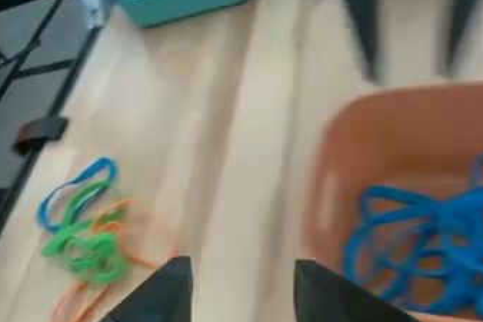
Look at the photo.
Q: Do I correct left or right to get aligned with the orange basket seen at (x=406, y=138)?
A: Right.
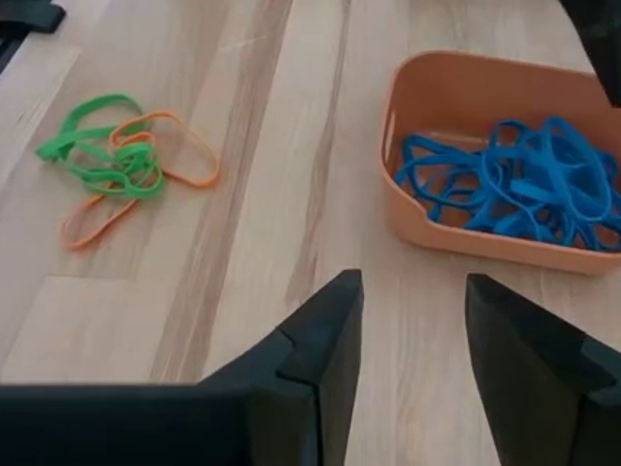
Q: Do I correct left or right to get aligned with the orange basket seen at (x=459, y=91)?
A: Right.
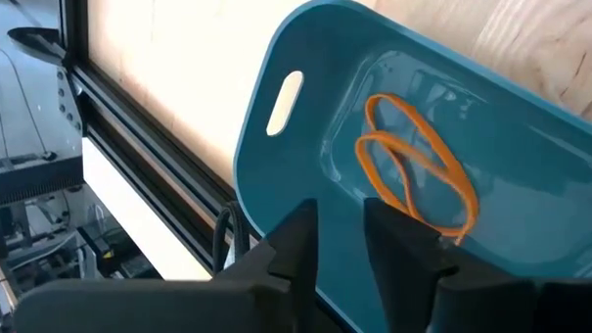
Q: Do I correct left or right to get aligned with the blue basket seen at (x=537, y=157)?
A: Right.
